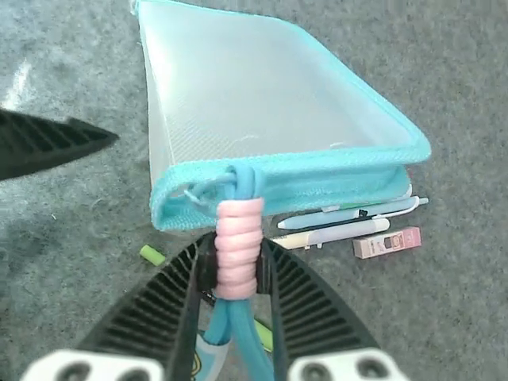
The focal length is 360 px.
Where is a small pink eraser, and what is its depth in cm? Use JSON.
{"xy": [371, 246], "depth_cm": 31.5}
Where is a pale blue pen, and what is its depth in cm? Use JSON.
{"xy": [405, 205], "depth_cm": 32.9}
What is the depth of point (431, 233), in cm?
33.8
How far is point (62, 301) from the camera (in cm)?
27.5
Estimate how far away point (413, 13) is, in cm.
35.1
